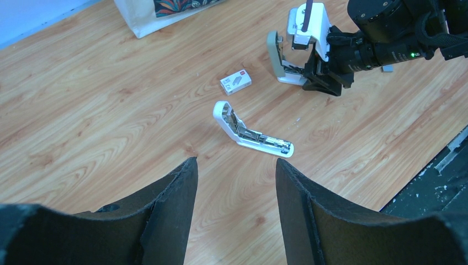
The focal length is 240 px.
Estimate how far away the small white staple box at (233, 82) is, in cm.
48.0
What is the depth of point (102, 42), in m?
0.50
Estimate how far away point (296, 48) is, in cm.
33.8
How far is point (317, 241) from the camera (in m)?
0.07
